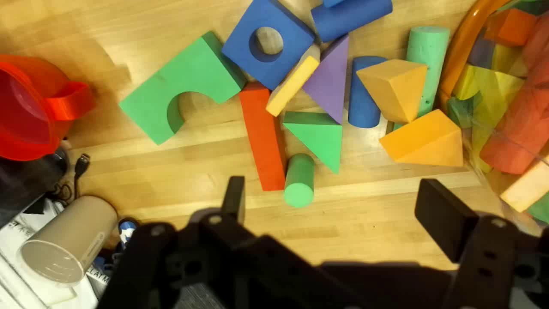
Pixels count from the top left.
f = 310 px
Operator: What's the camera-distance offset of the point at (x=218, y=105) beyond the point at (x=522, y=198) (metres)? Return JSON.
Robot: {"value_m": 0.15}
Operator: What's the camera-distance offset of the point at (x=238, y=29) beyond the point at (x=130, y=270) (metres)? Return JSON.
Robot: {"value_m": 0.25}
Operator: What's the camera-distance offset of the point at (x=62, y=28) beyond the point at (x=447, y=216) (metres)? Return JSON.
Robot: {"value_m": 0.27}
